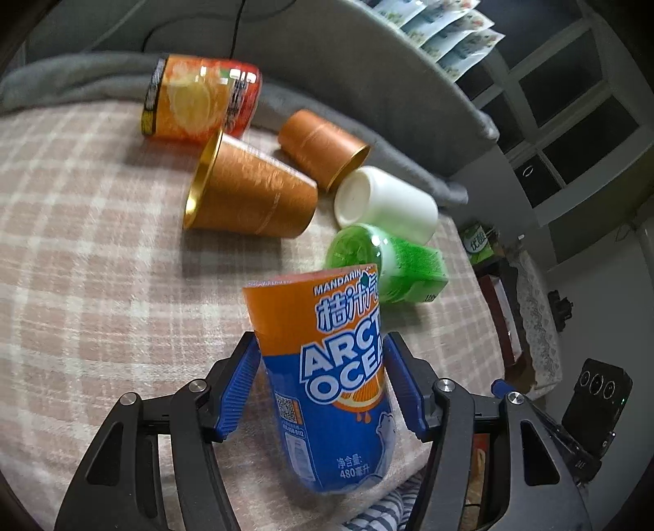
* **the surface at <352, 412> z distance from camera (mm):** 91
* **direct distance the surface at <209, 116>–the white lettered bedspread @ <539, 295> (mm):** can't see any white lettered bedspread
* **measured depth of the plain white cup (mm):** 216
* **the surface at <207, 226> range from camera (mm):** 146
